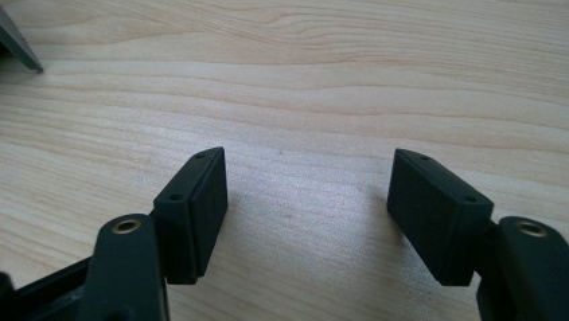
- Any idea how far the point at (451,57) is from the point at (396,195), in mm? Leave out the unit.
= 96
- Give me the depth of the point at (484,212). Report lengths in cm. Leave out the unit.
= 6.3
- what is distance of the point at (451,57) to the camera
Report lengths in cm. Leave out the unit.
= 14.3
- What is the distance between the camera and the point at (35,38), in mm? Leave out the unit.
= 150
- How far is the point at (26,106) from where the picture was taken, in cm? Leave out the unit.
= 12.9
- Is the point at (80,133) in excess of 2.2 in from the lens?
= yes
